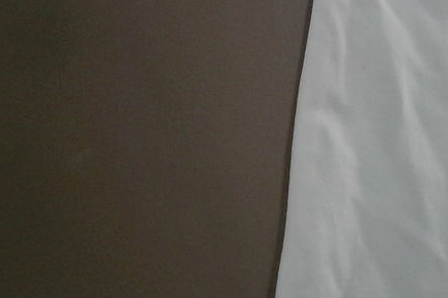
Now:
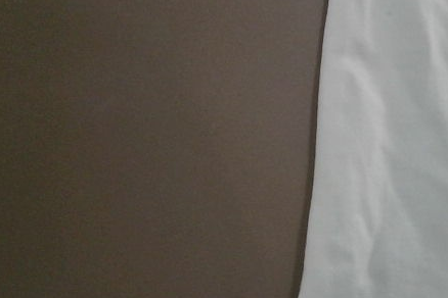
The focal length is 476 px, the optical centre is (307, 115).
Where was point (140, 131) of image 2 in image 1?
[114, 183]
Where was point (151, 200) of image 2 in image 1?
[123, 253]
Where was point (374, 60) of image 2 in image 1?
[348, 114]
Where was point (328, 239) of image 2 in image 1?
[297, 292]
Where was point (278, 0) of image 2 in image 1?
[255, 54]
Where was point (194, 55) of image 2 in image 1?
[171, 108]
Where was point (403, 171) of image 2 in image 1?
[373, 224]
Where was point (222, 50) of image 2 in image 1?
[198, 103]
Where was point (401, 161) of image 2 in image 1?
[371, 214]
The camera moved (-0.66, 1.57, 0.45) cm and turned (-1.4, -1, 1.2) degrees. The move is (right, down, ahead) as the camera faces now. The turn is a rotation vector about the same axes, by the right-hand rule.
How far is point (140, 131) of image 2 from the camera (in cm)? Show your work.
Same point in image 1: (114, 183)
Lens distortion: small
Without the rotation = (114, 183) rotated by (1.4, 1, -1.2) degrees = (126, 175)
Disparity in y = 175 - 131 = 44 px
Pixels from centre = 175 - 115 = 60 px
Depth = (focal length * move down - pixels from centre * move ahead) / disparity = (476 * 1.57 - 60 * 0.45) / 44 = (747.32 - 27) / 44 = 720.32 / 44 = 16.4 cm
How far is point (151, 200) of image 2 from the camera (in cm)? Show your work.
Same point in image 1: (123, 253)
Lens distortion: small
Without the rotation = (123, 253) rotated by (1.4, 1, -1.2) degrees = (136, 243)
Disparity in y = 243 - 200 = 43 px
Pixels from centre = 243 - 115 = 128 px
Depth = (focal length * move down - pixels from centre * move ahead) / disparity = (476 * 1.57 - 128 * 0.45) / 43 = (747.32 - 57.6) / 43 = 689.72 / 43 = 16.0 cm
